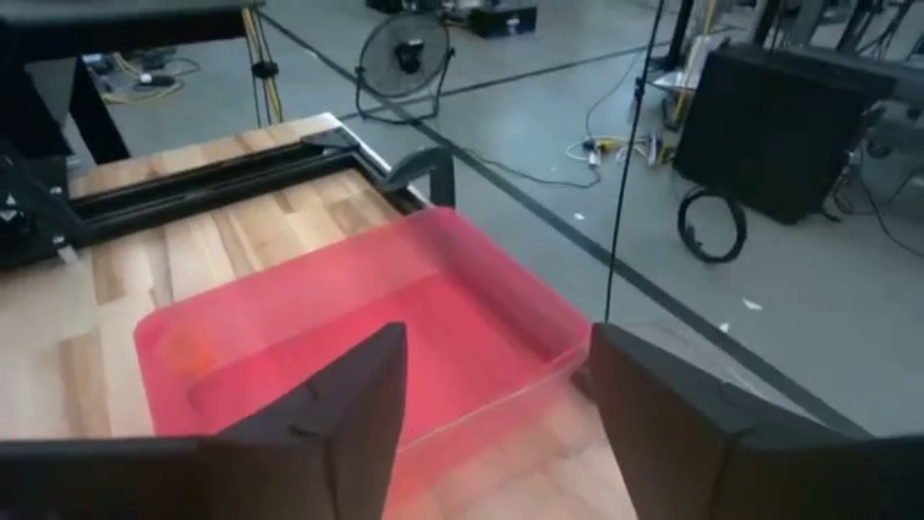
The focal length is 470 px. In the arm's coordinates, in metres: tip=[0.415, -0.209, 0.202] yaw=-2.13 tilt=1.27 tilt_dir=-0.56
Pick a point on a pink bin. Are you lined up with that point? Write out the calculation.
Pink bin: at (451, 331)
Spot straight below the gripper: below the picture
Error right in the picture: about -0.016 m
Error up in the picture: about 0.197 m
Picture right, in the arm's axes = (cos(yaw), sin(yaw)) = (cos(-2.13), sin(-2.13)) = (-0.531, -0.848)
Picture up, in the arm's axes = (-sin(yaw), cos(yaw)) = (0.848, -0.531)
Move = error right * picture right + error up * picture up = -0.016 * (-0.531, -0.848) + 0.197 * (0.848, -0.531) = (0.176, -0.091) m
New position = tip + move = (0.415, -0.209) + (0.176, -0.091) = (0.591, -0.300) m
Length of the move = sqrt(0.176^2 + (-0.091)^2) = 0.198 m
Lined up (within 0.02 m)? 0.198 >= 0.02, so no
